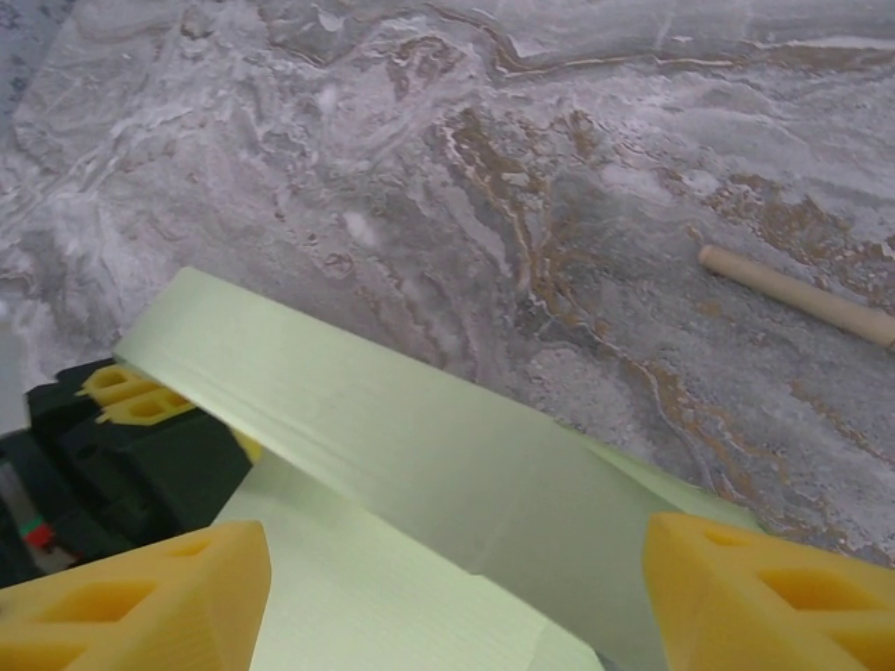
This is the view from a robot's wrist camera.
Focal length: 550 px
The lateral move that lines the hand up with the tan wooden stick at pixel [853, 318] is 16.2 centimeters to the right.
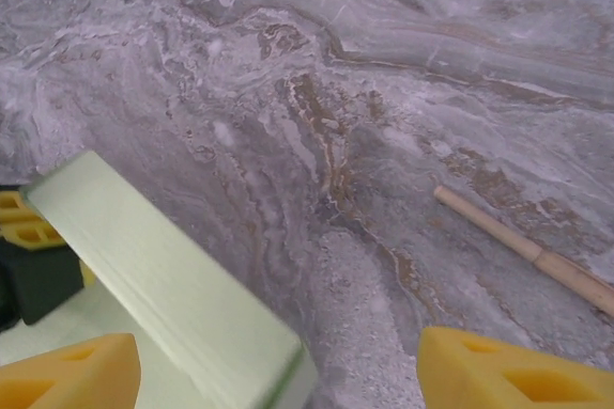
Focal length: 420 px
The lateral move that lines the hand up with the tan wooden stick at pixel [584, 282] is 19.6 centimeters to the right.
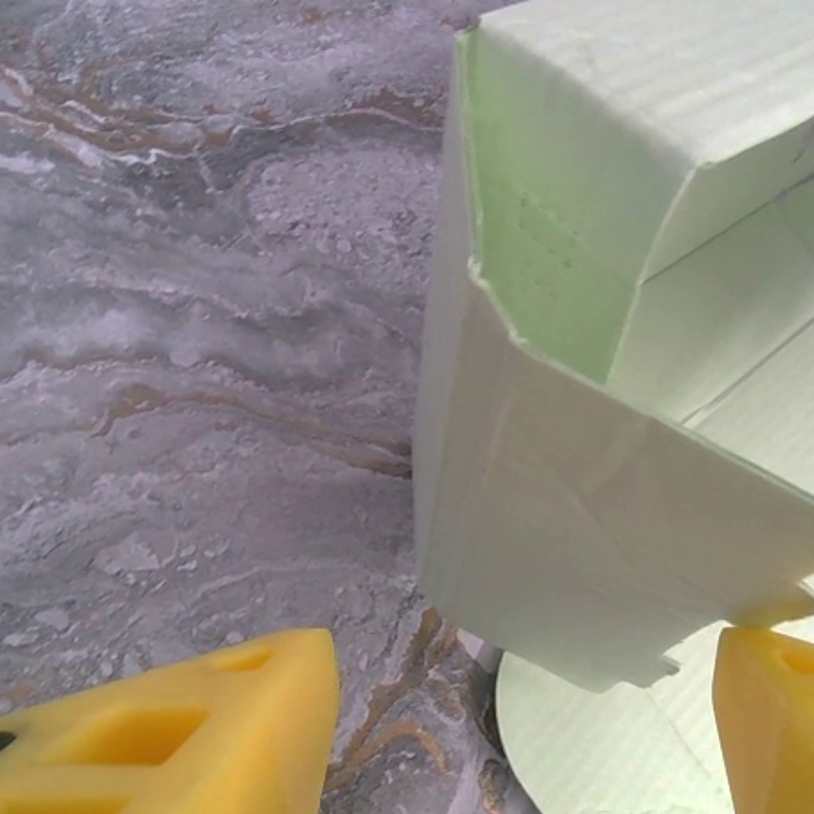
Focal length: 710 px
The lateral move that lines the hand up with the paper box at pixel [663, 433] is 1.3 centimeters to the right.
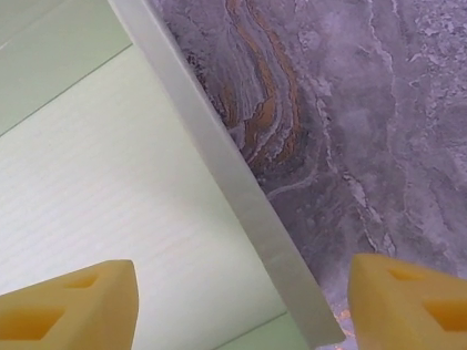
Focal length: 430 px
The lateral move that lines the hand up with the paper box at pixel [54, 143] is 6.3 centimeters to the left.
